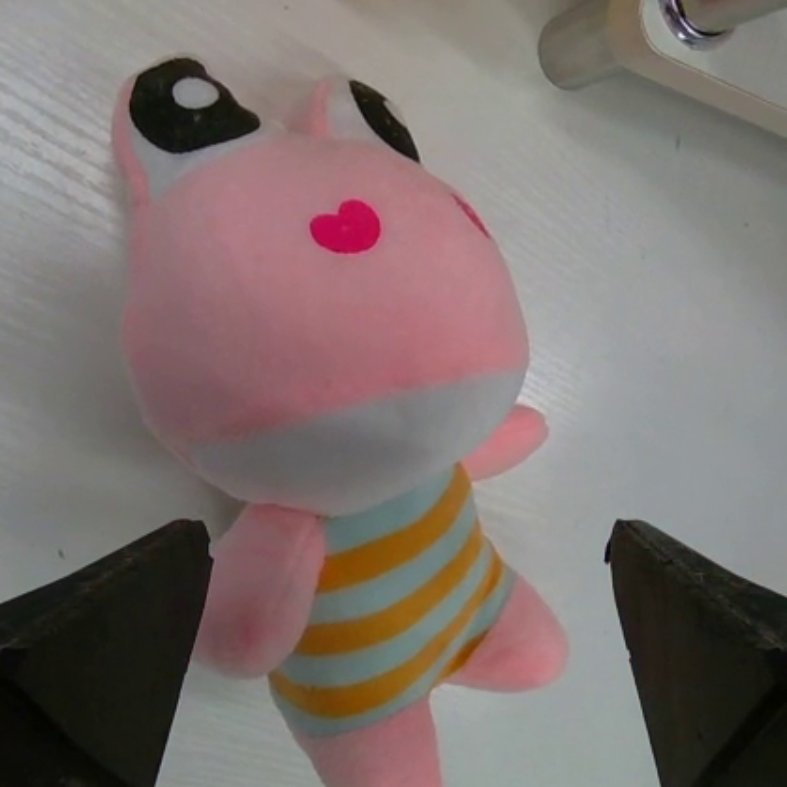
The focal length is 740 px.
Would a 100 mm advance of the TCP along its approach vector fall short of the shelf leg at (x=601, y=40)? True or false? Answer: True.
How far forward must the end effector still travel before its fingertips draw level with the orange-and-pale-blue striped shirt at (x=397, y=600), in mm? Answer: Approx. 11 mm.
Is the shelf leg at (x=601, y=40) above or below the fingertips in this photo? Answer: In the photo, the shelf leg at (x=601, y=40) is above the fingertips.
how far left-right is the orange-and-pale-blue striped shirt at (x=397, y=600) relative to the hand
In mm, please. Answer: Close to 5 mm to the left.
